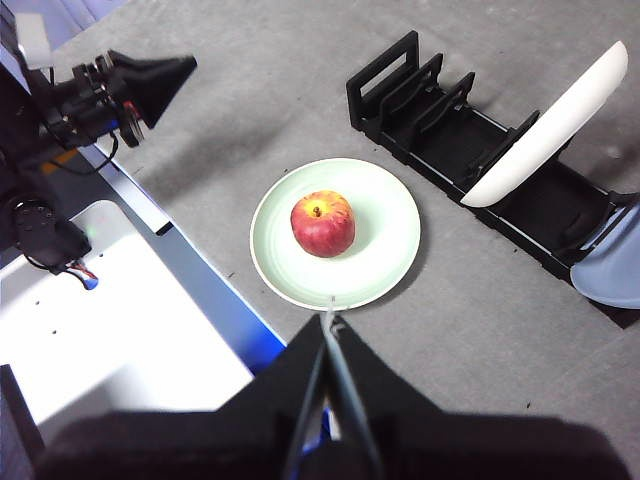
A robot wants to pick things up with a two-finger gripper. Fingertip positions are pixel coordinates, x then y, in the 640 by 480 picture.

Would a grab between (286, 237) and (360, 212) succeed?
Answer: Yes

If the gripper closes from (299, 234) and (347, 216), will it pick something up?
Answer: No

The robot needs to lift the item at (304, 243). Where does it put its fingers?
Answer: [[285, 237], [362, 215]]

